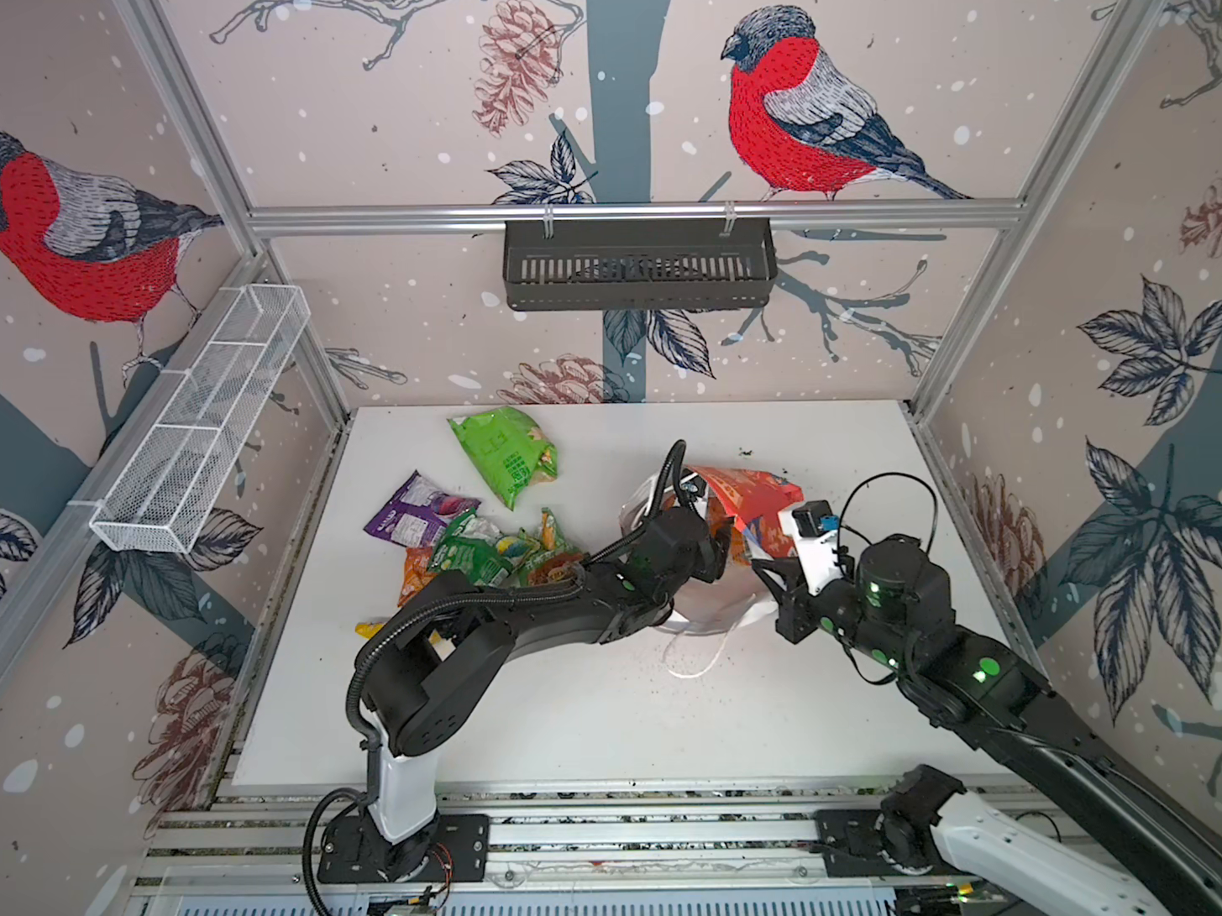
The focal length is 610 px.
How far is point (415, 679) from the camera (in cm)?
49.0
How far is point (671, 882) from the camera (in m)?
0.726
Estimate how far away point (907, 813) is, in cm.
64.8
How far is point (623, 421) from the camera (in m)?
1.239
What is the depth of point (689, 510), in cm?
75.2
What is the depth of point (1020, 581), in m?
0.984
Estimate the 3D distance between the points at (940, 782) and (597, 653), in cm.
44.0
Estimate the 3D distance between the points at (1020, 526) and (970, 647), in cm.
56.2
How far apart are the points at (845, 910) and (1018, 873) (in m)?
0.231
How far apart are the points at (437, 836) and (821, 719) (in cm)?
52.6
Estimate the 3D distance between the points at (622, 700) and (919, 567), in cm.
48.5
